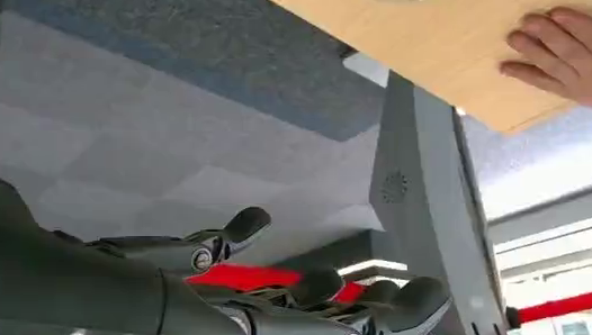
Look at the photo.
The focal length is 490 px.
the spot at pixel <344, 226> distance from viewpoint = 10.5 feet
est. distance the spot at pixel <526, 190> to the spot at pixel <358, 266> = 3.9 feet
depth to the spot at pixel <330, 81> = 5.7 feet
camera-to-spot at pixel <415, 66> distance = 1.5 feet
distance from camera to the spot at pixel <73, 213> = 8.7 feet
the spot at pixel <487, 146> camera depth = 7.5 feet
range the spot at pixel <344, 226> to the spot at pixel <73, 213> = 5.3 feet
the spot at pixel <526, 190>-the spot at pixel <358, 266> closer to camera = The spot at pixel <526, 190>
